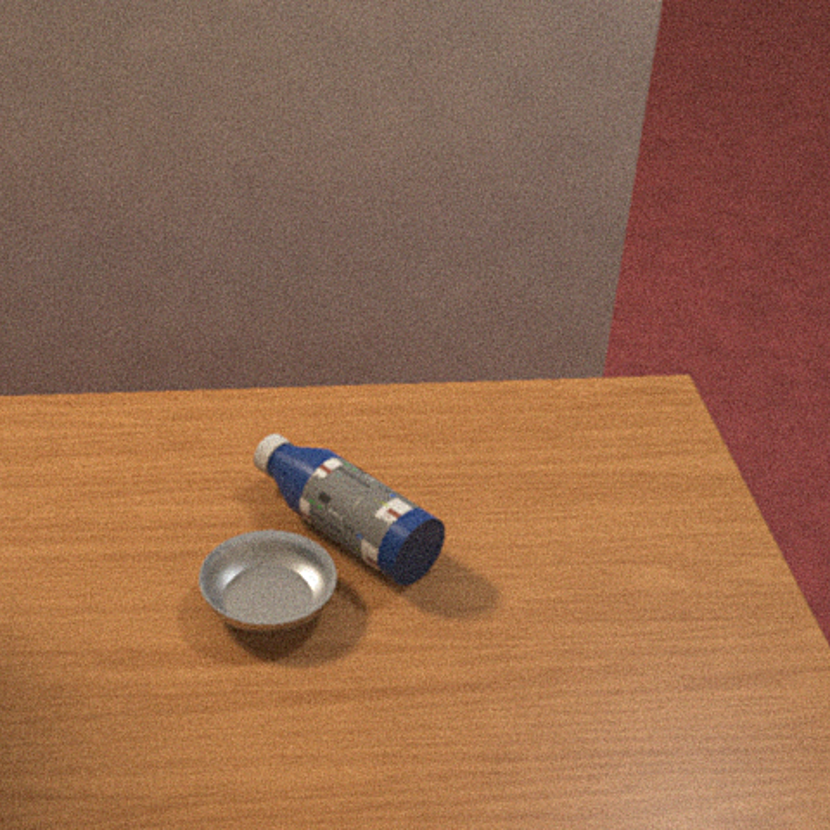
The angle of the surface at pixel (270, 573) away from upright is 89°.
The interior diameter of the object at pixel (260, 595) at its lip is 0.088m.
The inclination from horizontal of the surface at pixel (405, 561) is 89°.
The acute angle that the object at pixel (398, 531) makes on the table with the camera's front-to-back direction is 49°.
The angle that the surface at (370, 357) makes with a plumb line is 0°.
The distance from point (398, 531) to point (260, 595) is 0.102m.
